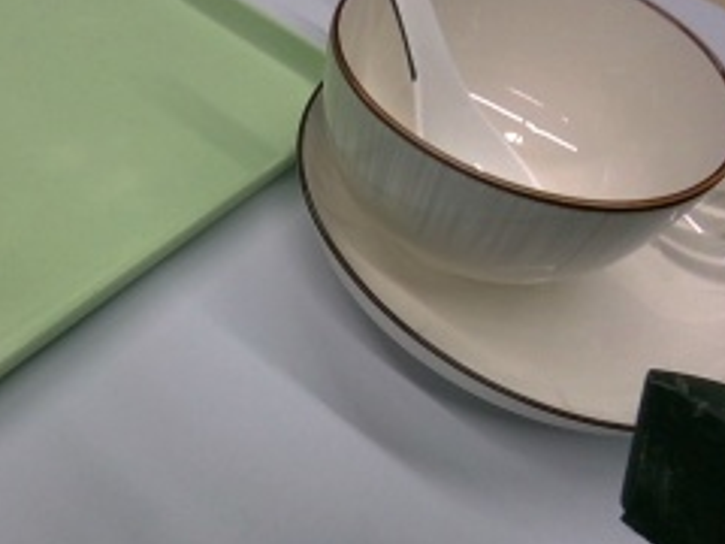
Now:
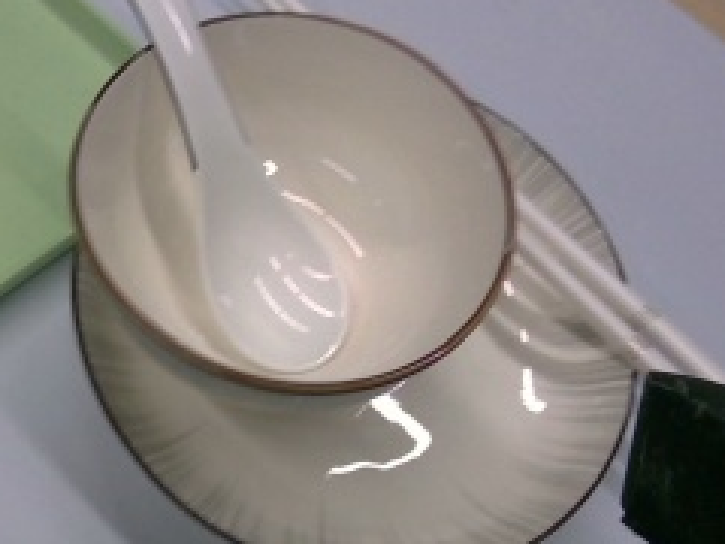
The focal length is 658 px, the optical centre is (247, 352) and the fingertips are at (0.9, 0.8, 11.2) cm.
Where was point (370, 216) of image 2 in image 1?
[562, 130]
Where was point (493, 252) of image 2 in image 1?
[724, 138]
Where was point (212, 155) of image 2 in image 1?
[427, 66]
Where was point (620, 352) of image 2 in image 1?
out of view
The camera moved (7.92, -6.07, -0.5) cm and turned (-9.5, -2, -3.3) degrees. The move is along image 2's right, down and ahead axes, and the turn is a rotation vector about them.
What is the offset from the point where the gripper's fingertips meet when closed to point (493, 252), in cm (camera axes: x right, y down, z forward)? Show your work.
In image 1: (724, 138)
Lens distortion: small
Without the rotation = (724, 138) rotated by (9.5, 2, 3.3) degrees = (811, 33)
Shift in x = 811 - 493 = 318 px
Pixels from centre = 811 - 247 = 564 px
Depth = (focal length · move right - pixels from centre · move ahead) / shift = (658 · 7.92 - 564 · (-0.5)) / 318 = (5211.36 - (-282)) / 318 = 5493.36 / 318 = 17.3 cm
Right of the camera = (x - centre x) · depth / focal length = (493 - 247) · 17.3 / 658 = 6.5 cm
Down from the camera = (y - centre y) · depth / focal length = (252 - 352) · 17.3 / 658 = -2.6 cm
Offset = (right, down, depth) - fingertips = (6.5, -2.6, 17.3) - (0.9, 0.8, 11.2) = (5.6, -3.4, 6.1) cm
Between the fingers? no
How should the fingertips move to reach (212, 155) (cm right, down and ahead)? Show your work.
In image 1: (427, 66)
Lens distortion: small
Without the rotation = (427, 66) rotated by (9.5, 2, 3.3) degrees = (491, -66)
Shift in x = 491 - 212 = 279 px
Pixels from centre = 491 - 247 = 244 px
Depth = (focal length · move right - pixels from centre · move ahead) / shift = (658 · 7.92 - 244 · (-0.5)) / 279 = (5211.36 - (-122)) / 279 = 5333.36 / 279 = 19.1 cm
Right of the camera = (x - centre x) · depth / focal length = (212 - 247) · 19.1 / 658 = -1.0 cm
Down from the camera = (y - centre y) · depth / focal length = (155 - 352) · 19.1 / 658 = -5.7 cm
Offset = (right, down, depth) - fingertips = (-1.0, -5.7, 19.1) - (0.9, 0.8, 11.2) = (-1.9, -6.5, 7.9) cm
Between the fingers? no
